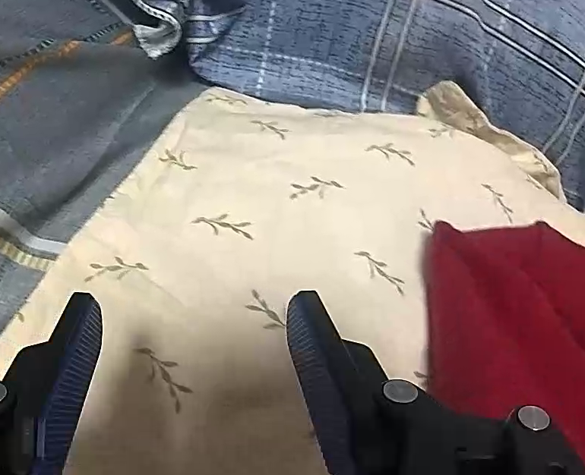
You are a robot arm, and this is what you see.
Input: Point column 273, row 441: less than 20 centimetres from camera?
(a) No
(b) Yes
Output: (b) Yes
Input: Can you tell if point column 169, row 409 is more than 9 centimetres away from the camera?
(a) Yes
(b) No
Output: (a) Yes
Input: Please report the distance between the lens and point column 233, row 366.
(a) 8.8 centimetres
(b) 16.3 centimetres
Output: (b) 16.3 centimetres
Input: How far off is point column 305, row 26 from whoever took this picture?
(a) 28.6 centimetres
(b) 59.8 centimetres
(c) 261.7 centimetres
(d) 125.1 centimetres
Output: (a) 28.6 centimetres
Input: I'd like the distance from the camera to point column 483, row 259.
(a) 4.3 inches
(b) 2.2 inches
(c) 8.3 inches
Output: (c) 8.3 inches
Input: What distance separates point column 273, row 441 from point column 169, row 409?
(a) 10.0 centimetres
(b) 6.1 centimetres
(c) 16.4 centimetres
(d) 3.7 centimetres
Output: (d) 3.7 centimetres
